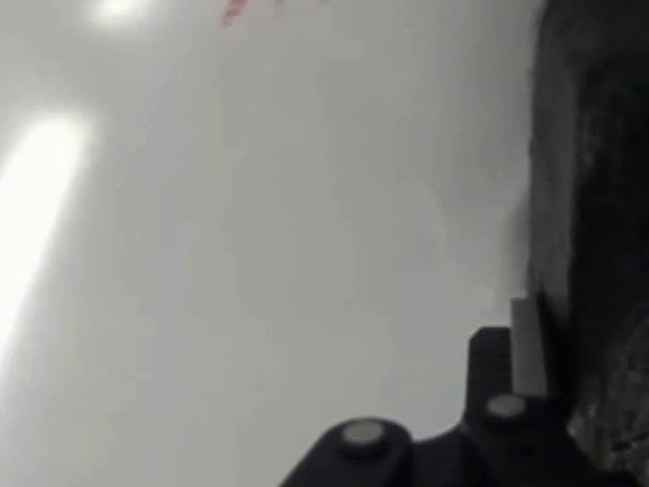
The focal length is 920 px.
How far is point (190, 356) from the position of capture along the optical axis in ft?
0.572

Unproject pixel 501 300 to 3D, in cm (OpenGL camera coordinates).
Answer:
(3.3, -1.1, -17.1)

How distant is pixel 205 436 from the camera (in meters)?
0.187

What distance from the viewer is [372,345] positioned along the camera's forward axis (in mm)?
176

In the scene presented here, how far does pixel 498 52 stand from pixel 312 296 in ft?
0.182

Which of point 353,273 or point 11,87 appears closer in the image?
point 11,87

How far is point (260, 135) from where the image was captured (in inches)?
5.87

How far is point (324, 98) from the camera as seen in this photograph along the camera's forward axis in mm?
145

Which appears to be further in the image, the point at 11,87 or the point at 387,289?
the point at 387,289

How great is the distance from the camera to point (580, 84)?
11.6 centimetres

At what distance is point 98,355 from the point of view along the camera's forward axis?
173mm

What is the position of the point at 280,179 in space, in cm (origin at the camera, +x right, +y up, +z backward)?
(-0.7, 1.0, -15.4)

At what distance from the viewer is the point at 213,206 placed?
0.511ft

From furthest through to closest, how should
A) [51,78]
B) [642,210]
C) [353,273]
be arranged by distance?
[353,273] → [51,78] → [642,210]

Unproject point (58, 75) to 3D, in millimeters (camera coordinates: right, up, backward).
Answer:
(-37, 24, -143)

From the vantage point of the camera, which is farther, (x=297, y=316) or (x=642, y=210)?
(x=297, y=316)

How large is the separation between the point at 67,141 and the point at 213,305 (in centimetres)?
3.8

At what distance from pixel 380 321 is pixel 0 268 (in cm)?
6.4

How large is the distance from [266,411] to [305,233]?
0.042m

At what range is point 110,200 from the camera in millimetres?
155

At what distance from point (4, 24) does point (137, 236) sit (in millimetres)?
38

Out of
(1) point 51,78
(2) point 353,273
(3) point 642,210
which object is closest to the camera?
(3) point 642,210
